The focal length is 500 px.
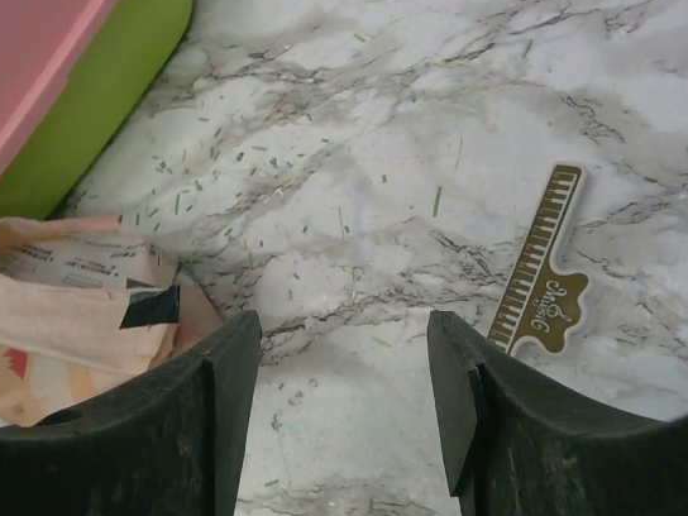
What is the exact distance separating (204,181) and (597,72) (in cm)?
26.5

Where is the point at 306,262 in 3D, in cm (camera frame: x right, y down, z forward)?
(-2.4, 0.3, 32.0)

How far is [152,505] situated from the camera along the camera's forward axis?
7.0 centimetres

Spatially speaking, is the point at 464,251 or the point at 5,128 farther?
the point at 5,128

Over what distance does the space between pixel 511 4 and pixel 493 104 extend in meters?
0.06

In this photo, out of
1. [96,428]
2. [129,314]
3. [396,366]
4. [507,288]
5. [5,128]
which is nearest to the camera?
[96,428]

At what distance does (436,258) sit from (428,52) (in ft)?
0.43

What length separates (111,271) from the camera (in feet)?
0.89

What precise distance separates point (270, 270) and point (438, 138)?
136mm

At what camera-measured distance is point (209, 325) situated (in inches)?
11.80

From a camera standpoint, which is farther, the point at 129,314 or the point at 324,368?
the point at 324,368

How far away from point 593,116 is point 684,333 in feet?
0.39

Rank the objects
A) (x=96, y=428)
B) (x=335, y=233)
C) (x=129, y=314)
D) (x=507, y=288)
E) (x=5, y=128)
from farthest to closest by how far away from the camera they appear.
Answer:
(x=5, y=128) > (x=335, y=233) > (x=507, y=288) > (x=129, y=314) > (x=96, y=428)

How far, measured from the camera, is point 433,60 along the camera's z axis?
30.5 centimetres

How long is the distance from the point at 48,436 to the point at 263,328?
0.27 m

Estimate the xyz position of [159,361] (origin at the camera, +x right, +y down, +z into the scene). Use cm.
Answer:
(-7.9, 4.4, 21.6)

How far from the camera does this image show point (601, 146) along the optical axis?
0.26m

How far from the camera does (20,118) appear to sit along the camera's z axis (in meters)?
0.33

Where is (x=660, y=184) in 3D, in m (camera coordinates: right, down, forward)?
(0.159, -0.037, 0.241)

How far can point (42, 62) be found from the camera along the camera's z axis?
12.82 inches

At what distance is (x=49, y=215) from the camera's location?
433mm

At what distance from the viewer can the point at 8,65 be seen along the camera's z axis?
31.7cm
